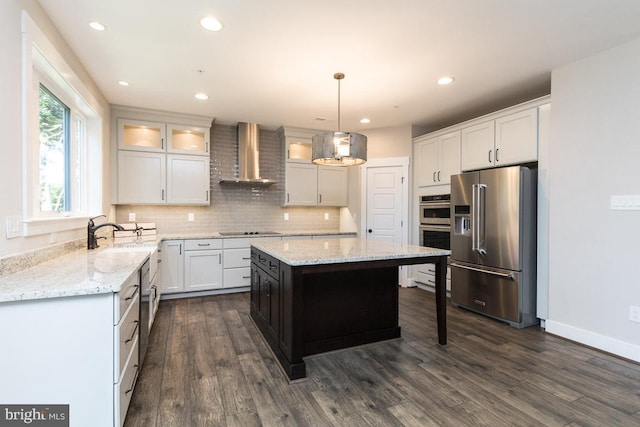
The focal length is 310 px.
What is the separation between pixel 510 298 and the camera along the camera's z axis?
329cm

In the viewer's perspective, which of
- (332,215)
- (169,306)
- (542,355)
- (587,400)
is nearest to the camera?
(587,400)

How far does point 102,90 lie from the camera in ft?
11.7

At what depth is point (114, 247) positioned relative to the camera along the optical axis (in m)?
3.01

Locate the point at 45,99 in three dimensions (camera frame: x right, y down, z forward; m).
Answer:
(-2.24, -0.93, 2.55)

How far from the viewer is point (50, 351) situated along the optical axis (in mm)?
1404

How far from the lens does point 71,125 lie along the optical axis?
3.06 m

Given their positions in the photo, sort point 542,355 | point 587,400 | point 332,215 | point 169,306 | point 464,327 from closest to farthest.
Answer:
point 587,400 < point 542,355 < point 464,327 < point 169,306 < point 332,215

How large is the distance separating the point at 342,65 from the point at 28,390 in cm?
312

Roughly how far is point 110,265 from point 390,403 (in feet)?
6.59

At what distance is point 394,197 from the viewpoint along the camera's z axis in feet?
16.4

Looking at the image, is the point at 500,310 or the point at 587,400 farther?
the point at 500,310

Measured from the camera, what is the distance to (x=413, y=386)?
217cm

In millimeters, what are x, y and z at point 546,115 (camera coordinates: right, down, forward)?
(2320, -1004, 3201)

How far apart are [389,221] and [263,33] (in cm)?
338

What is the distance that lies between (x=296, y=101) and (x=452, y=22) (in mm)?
2084

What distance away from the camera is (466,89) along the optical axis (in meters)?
3.55

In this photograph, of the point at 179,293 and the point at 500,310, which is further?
the point at 179,293

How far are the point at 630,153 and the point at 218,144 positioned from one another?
486cm

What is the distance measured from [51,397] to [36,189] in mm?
1425

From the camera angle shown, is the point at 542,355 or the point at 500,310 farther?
the point at 500,310

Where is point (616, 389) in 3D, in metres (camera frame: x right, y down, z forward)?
(2.03, 1.21, 2.14)

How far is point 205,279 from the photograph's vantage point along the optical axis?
4402mm
